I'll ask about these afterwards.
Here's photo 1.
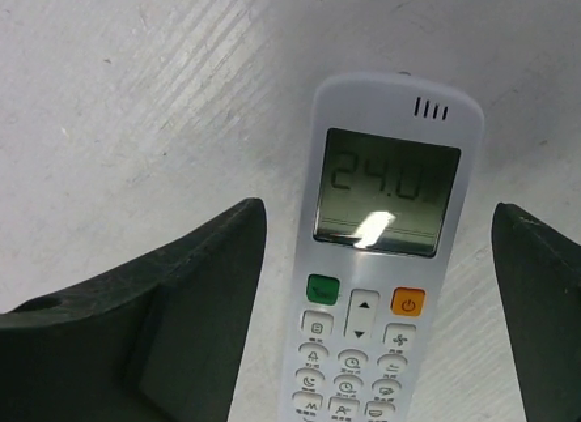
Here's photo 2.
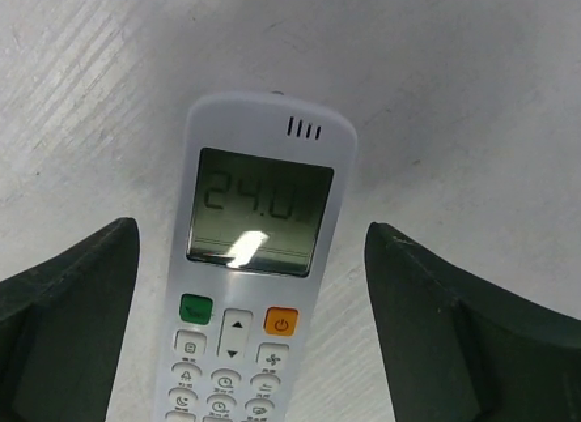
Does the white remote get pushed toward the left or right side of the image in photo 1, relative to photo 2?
Right.
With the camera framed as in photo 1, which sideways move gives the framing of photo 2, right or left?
Right.
